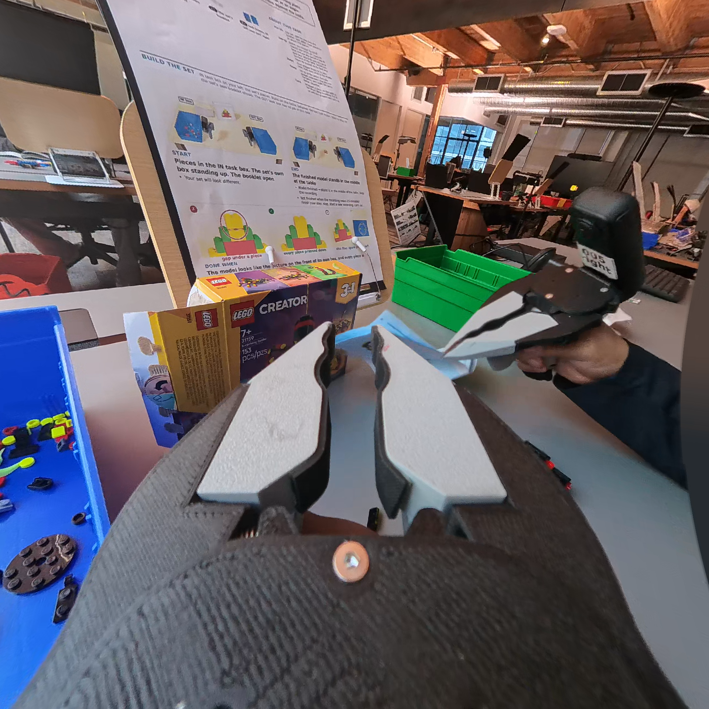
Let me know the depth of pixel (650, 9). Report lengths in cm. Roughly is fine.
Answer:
367 centimetres
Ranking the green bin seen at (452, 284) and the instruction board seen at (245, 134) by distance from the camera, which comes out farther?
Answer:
The green bin
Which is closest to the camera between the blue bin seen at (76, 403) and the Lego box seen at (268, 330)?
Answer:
The blue bin
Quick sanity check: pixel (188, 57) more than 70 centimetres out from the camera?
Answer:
No
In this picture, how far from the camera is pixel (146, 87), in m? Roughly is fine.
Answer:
0.26 metres
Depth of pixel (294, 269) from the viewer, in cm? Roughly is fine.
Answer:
29 centimetres
